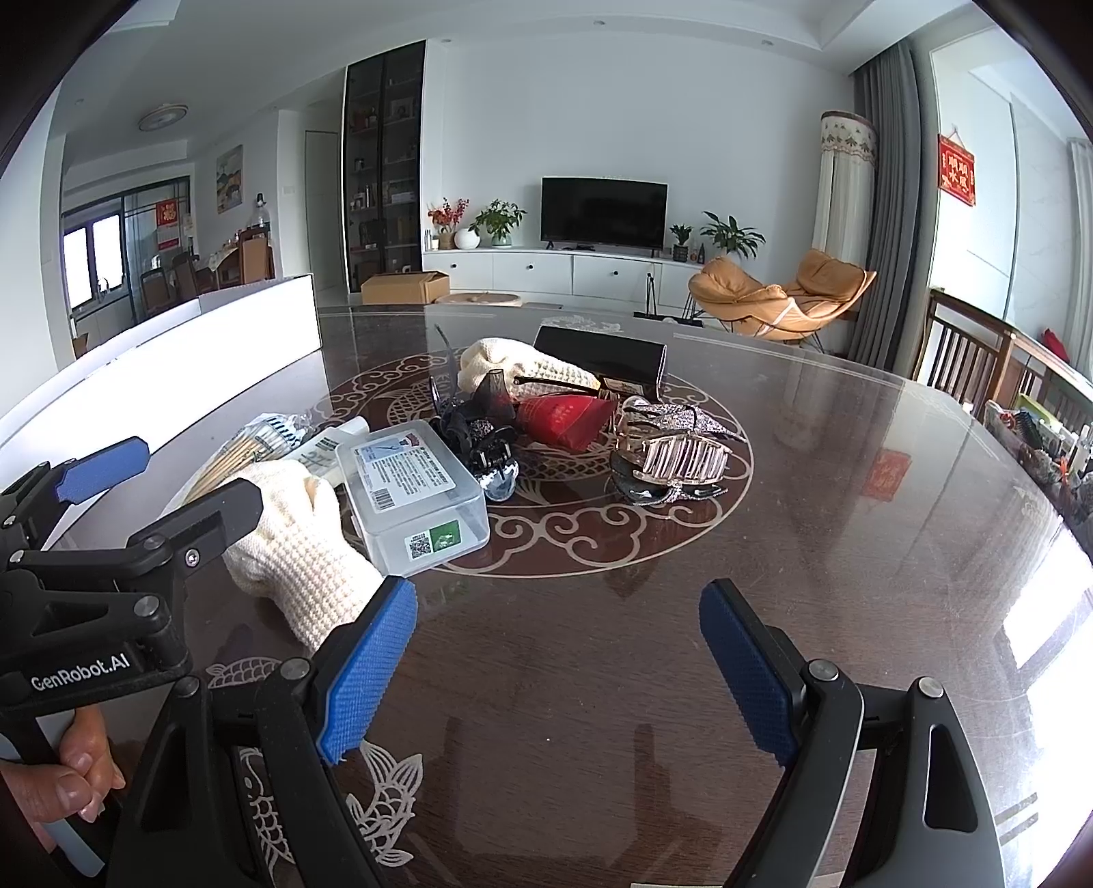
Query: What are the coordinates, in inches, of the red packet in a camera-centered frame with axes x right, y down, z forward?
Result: (0.2, -1.1, 9.2)
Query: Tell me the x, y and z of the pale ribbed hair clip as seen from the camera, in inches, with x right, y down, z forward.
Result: (2.7, -0.2, 8.4)
